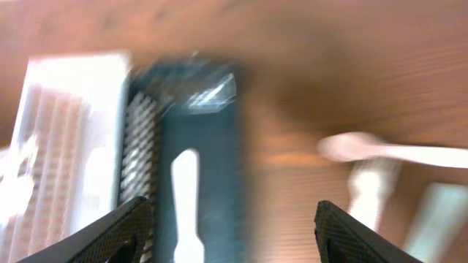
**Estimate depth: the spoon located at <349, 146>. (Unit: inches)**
11.7 inches.

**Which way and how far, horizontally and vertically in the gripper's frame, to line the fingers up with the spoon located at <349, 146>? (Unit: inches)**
5.8 inches to the right, then 2.8 inches down.

